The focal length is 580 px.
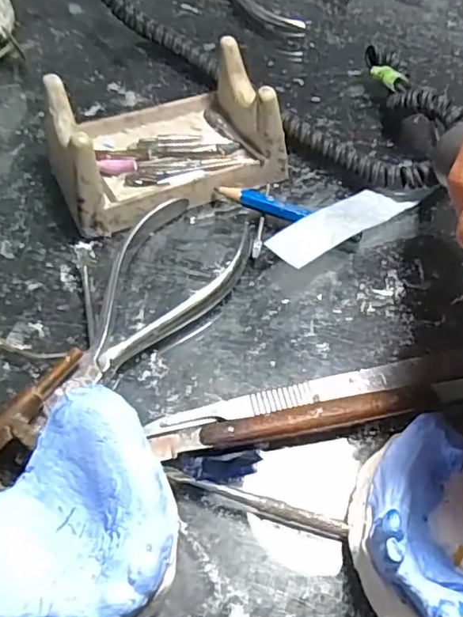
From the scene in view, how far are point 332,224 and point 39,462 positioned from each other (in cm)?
15.1

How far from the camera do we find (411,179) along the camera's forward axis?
0.857 ft

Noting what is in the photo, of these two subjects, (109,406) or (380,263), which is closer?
(109,406)

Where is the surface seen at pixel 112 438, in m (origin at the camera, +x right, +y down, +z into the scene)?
(-0.031, 0.035, 0.154)

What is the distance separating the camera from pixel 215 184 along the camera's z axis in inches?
10.29

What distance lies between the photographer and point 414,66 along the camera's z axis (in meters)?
0.337

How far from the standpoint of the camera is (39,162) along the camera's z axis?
0.915ft

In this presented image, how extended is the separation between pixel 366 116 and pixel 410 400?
0.174 metres

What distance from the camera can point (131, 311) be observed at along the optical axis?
231mm

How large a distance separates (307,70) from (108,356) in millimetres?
217

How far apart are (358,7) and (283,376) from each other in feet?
0.919

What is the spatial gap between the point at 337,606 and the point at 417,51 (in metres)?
0.315

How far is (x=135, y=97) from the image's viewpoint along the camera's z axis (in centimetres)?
31.0

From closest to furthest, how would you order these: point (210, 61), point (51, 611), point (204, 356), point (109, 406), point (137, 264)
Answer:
point (51, 611)
point (109, 406)
point (204, 356)
point (137, 264)
point (210, 61)

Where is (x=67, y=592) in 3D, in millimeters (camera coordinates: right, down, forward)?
(-38, 66, 134)

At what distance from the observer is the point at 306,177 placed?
28.0 centimetres

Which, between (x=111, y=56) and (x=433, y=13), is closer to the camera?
(x=111, y=56)

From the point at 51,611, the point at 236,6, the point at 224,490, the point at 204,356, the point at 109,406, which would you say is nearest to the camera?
the point at 51,611

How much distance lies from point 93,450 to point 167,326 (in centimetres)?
7.2

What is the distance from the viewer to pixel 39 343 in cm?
22.1

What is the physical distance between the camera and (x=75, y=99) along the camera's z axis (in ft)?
1.019

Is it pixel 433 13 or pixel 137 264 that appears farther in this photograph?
pixel 433 13

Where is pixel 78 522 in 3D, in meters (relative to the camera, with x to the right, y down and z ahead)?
(-0.041, 0.058, 0.157)
